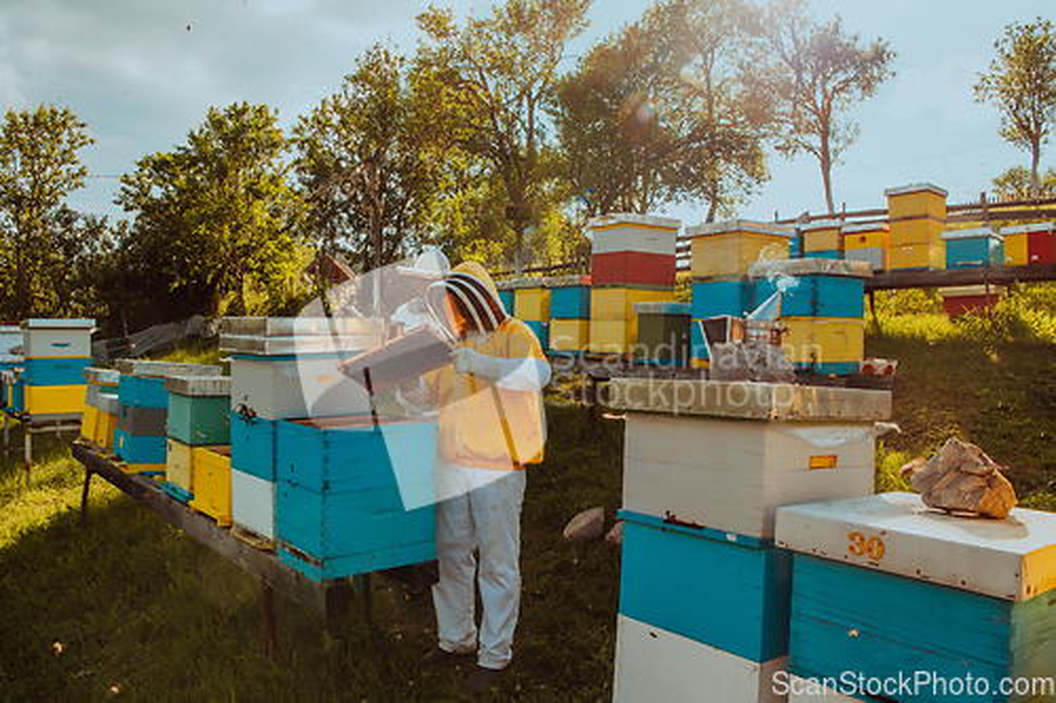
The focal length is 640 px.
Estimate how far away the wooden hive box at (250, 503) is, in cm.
274.2
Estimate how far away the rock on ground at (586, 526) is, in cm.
439.1
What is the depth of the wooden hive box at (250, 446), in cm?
267.2
